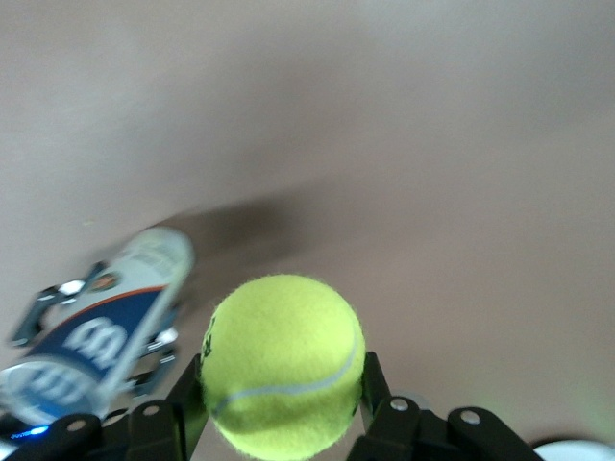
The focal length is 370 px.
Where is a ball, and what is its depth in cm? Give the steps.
Pixel: (281, 363)
Edge pixels: (200, 362), (362, 373)
Size in pixels = sqrt((362 - 200)^2 + (373 - 362)^2) = 162 px
Physical size: about 6.0 cm
Distance = focal length * physical size / size in pixels = 370 * 6.0 / 162 = 13.7 cm
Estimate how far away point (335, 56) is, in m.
0.33
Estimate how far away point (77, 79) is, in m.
0.37
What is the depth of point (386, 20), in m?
0.31
